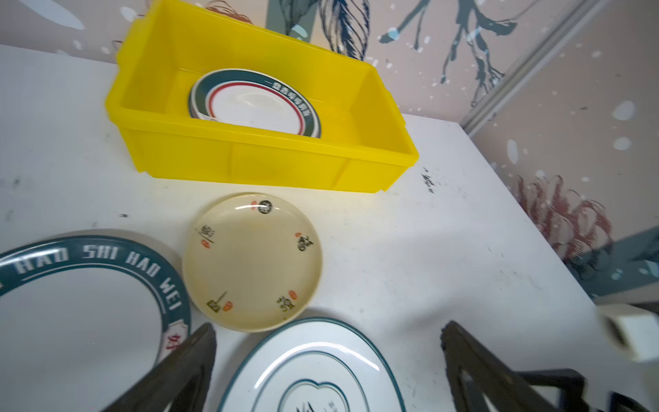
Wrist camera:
The vertical direction in the picture that takes the teal-and-red-rimmed plate near (236, 96) to the lettered plate near (94, 306) is down.
Relative to the lettered plate near (94, 306), the teal-and-red-rimmed plate near (236, 96) is on the right in the image.
the lettered plate near (94, 306) is the destination; in depth from the camera, the teal-and-red-rimmed plate near (236, 96) goes closer
Along the camera's depth axis, the lettered plate near (94, 306) relative to the yellow plastic bin near (184, 42) is closer.
The way the yellow plastic bin near (184, 42) must go, vertically in the frame, to land at the lettered plate near (94, 306) is down.
In the image, the sideways direction away from the yellow plastic bin near (184, 42) for the gripper is right.
